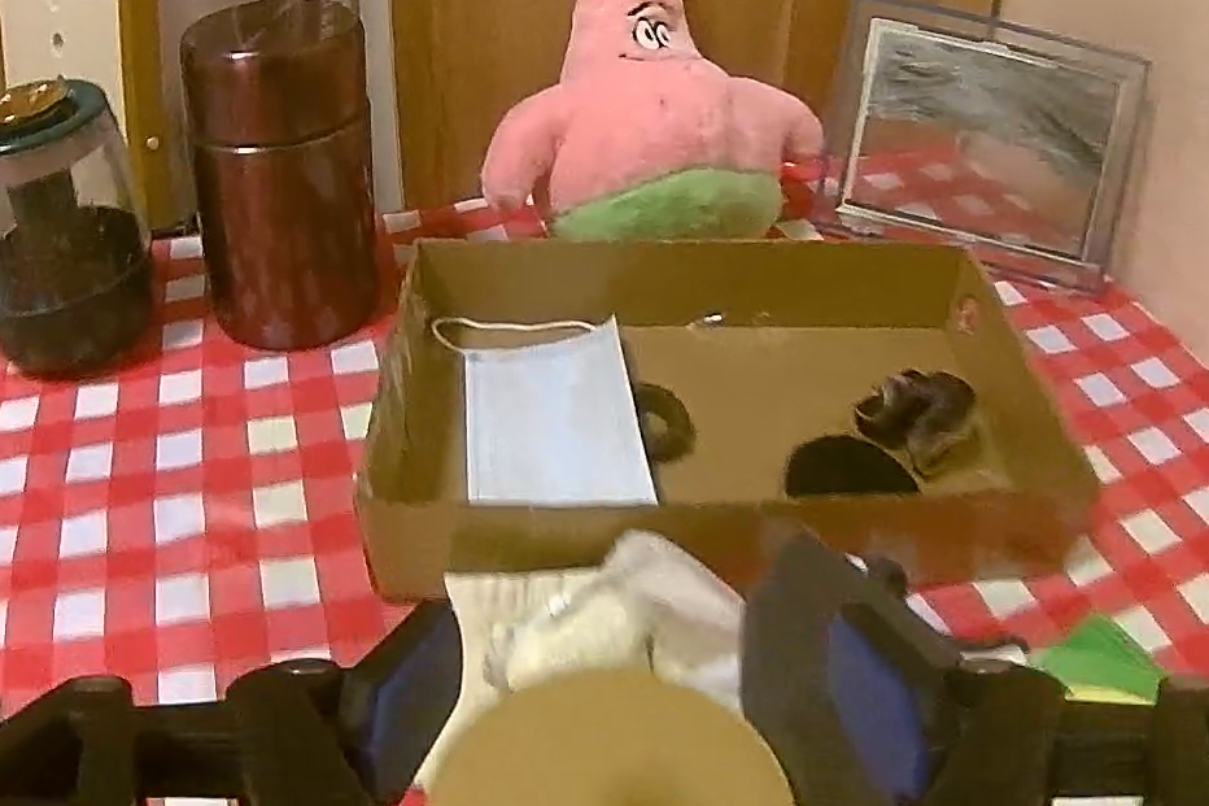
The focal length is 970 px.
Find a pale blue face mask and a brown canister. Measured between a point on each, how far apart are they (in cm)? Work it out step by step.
Pale blue face mask: pixel (553, 417), depth ≈ 51.5 cm
Brown canister: pixel (280, 170), depth ≈ 49.8 cm
Offset in the image plane ≈ 20.3 cm
Depth offset = 51.5 - 49.8 = 1.7 cm
Straight-line distance = √(offset in the image plane² + depth offset²) = √(20.3² + 1.7²) = 20.4 cm
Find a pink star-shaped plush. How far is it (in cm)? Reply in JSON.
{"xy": [657, 112], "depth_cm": 56.4}
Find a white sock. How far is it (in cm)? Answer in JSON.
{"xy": [605, 618], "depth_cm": 34.1}
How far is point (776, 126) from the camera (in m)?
0.62
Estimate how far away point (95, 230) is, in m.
0.50
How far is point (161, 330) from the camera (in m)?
0.57
